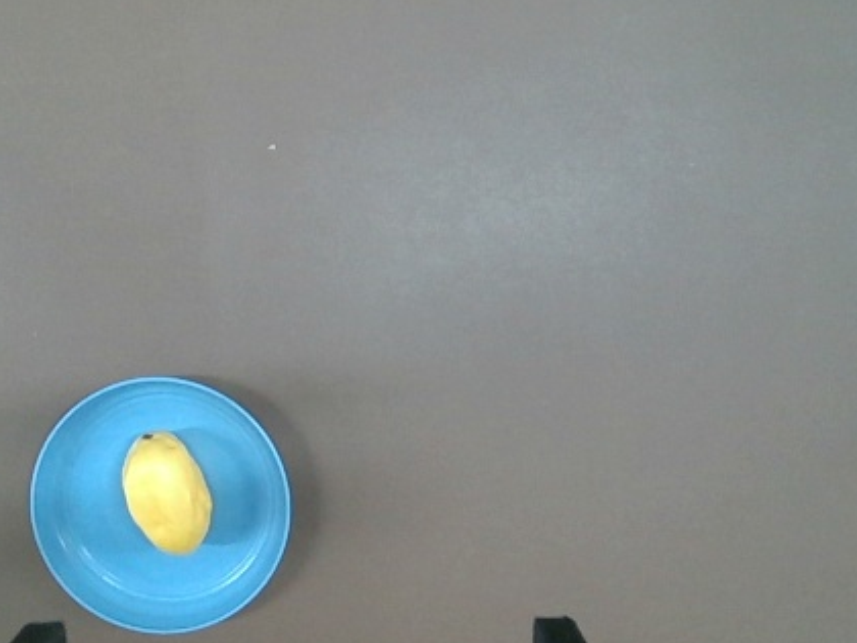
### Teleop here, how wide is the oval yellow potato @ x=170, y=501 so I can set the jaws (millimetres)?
53 millimetres

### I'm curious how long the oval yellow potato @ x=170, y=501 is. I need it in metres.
0.090 metres

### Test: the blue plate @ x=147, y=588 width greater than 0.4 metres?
nope

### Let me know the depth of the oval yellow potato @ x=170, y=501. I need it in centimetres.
54.5 centimetres

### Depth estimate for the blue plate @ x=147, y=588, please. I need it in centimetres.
61.0 centimetres

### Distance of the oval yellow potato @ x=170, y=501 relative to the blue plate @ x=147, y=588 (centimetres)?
10.9 centimetres

